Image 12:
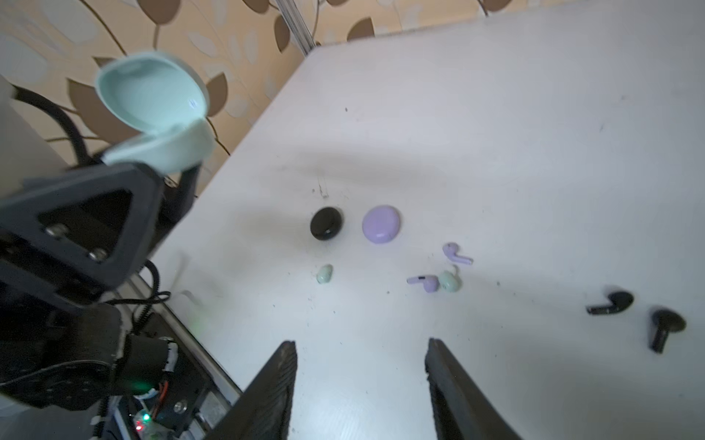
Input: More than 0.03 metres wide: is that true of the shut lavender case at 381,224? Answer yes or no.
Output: yes
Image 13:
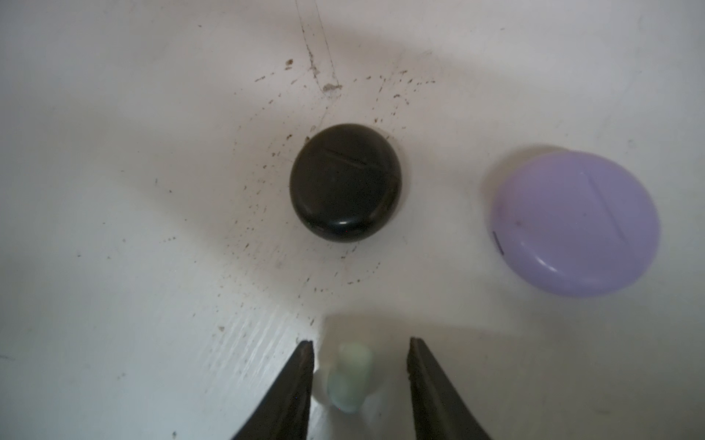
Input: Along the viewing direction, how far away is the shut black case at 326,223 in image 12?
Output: about 0.352 metres
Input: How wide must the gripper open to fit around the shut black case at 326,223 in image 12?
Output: about 0.050 metres
